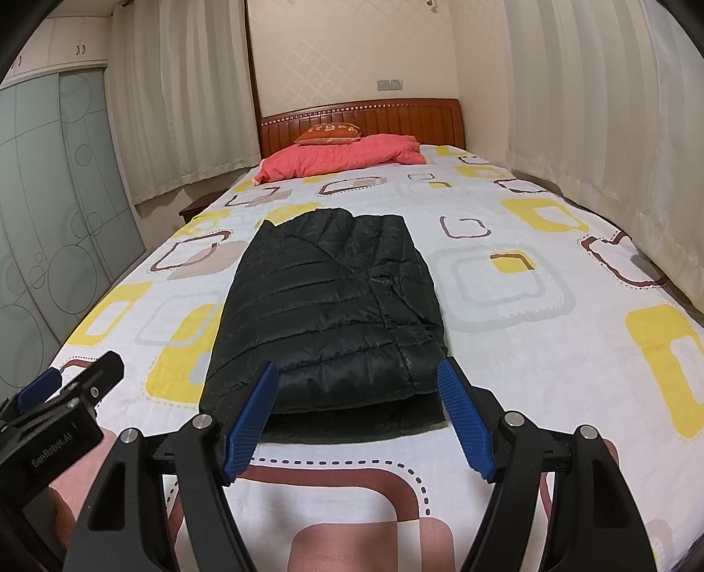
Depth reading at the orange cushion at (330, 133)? About 1.35 m.
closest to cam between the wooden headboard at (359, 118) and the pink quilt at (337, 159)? The pink quilt.
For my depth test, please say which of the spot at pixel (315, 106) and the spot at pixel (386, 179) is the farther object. The spot at pixel (315, 106).
